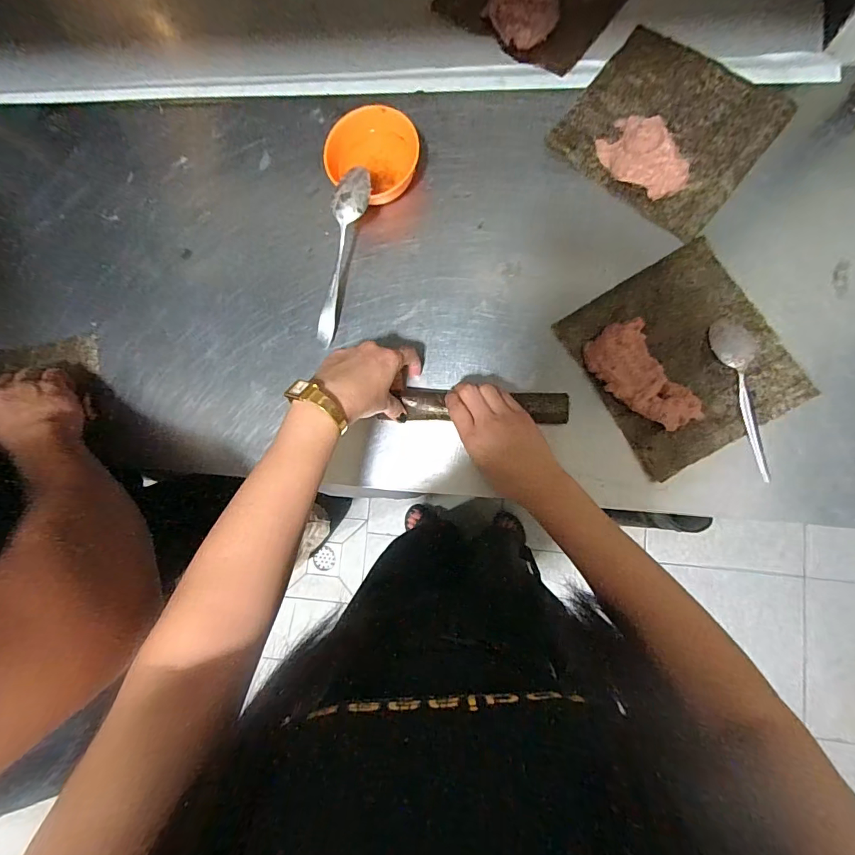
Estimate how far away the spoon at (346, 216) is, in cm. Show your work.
Opposite edges: (362, 167), (317, 338)
Real size across the view ≈ 20.1 cm
Size in the image = √((362 - 317)² + (338 - 167)²) = 177 px
Focal length ≈ 440 px
Distance = focal length · real size / size in the image = 440 · 20.1 / 177 = 50.0 cm
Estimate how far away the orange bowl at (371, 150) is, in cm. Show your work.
Opposite edges: (373, 104), (374, 206)
Real size across the view ≈ 11.8 cm
Size in the image = √((374 - 373)² + (206 - 104)²) = 102 px
Distance = focal length · real size / size in the image = 440 · 11.8 / 102 = 50.9 cm
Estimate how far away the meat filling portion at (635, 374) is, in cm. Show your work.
Opposite edges: (603, 328), (676, 430)
Real size across the view ≈ 13.1 cm
Size in the image = √((676 - 603)² + (430 - 328)²) = 125 px
Distance = focal length · real size / size in the image = 440 · 13.1 / 125 = 46.1 cm
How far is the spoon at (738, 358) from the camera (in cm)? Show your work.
Opposite edges: (708, 328), (769, 481)
Real size across the view ≈ 16.9 cm
Size in the image = √((769 - 708)² + (481 - 328)²) = 165 px
Distance = focal length · real size / size in the image = 440 · 16.9 / 165 = 45.1 cm
